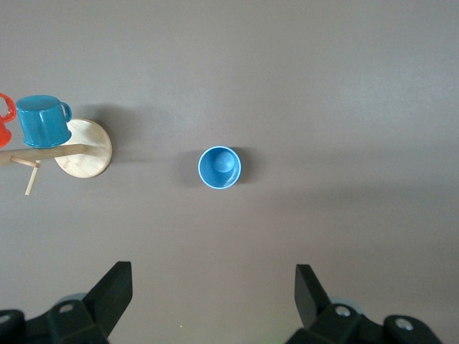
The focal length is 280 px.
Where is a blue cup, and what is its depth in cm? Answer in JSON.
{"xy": [44, 115], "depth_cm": 45.6}
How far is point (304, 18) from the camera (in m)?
0.561
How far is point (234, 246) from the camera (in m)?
0.643
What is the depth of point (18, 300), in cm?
68.5
